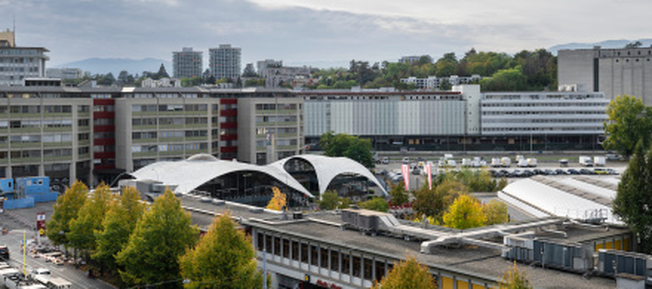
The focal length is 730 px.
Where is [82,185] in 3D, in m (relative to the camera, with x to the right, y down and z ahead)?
(-22.69, 3.84, 68.78)

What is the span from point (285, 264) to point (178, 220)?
26.0ft

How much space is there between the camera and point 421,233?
41.6 metres

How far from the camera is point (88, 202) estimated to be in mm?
59750

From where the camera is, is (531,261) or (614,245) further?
(614,245)

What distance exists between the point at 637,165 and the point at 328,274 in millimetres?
20465

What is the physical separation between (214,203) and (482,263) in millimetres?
36623

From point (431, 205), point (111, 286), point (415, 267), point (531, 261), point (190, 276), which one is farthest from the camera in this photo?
point (431, 205)

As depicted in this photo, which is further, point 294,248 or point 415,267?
point 294,248

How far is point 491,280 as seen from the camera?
1254 inches

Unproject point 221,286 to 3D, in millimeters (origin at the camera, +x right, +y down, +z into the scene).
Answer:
(-5922, 8069, 42029)

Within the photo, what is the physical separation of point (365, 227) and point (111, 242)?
1949 cm

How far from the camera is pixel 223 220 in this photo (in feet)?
143

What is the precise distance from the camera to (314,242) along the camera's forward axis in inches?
1703

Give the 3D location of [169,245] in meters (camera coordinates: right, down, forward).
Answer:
(-10.18, 6.56, 48.20)

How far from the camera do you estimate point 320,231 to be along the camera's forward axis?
45.4m

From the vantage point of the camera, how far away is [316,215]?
5400cm

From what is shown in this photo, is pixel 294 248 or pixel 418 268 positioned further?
pixel 294 248

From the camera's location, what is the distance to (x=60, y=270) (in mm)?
61374

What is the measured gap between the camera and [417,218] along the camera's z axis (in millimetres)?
73298

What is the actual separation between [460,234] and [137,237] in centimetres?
2114

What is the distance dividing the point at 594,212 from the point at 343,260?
2642cm

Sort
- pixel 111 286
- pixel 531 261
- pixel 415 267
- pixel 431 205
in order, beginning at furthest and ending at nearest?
pixel 431 205 > pixel 111 286 > pixel 531 261 > pixel 415 267
